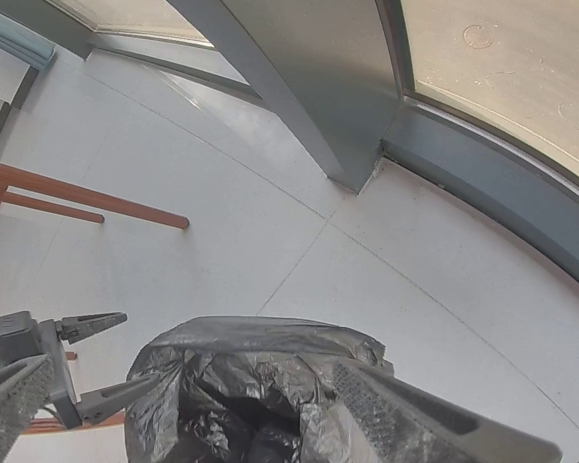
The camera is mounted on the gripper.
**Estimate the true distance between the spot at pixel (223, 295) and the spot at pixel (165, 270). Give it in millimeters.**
155 millimeters.

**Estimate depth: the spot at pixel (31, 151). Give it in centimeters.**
107 centimeters.

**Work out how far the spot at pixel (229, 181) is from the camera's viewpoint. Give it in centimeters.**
55 centimeters.

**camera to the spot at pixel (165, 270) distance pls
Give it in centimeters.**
57 centimeters.

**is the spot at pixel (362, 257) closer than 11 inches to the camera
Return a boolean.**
False

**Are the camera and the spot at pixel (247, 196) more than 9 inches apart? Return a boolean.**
True

